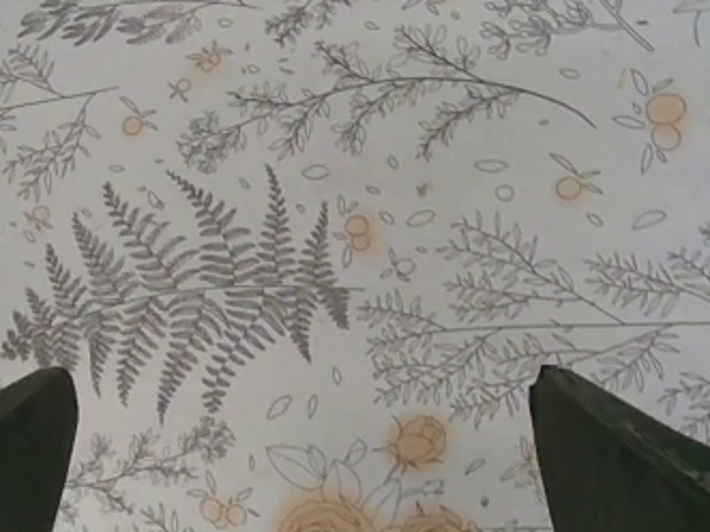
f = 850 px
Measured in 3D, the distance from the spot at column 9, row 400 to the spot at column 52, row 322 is 24 cm.
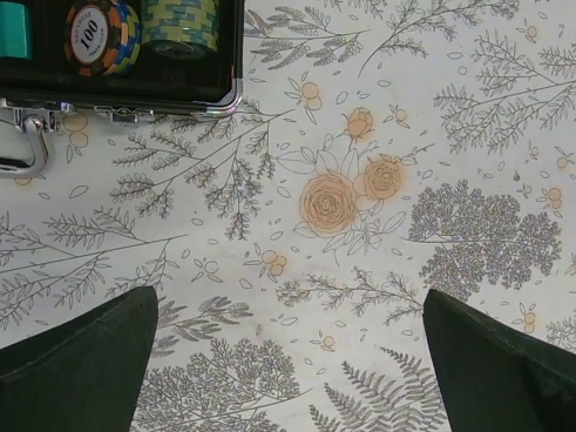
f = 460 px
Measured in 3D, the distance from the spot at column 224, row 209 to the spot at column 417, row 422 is 21 cm.
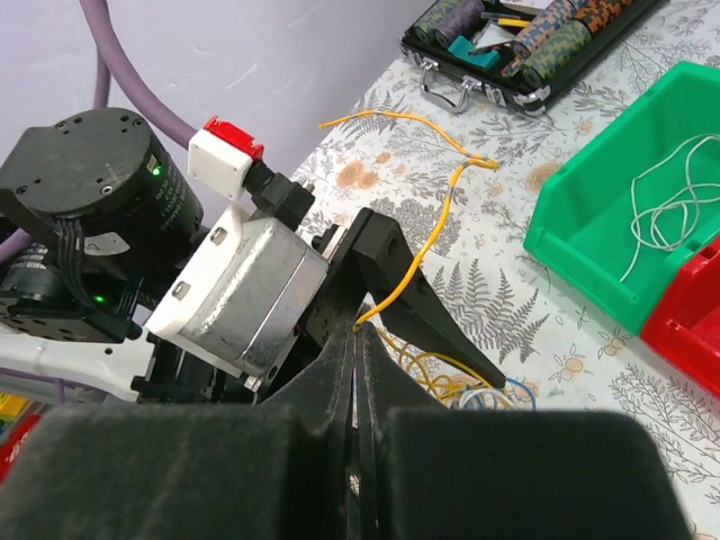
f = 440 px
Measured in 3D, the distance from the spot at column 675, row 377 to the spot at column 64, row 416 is 38 cm.
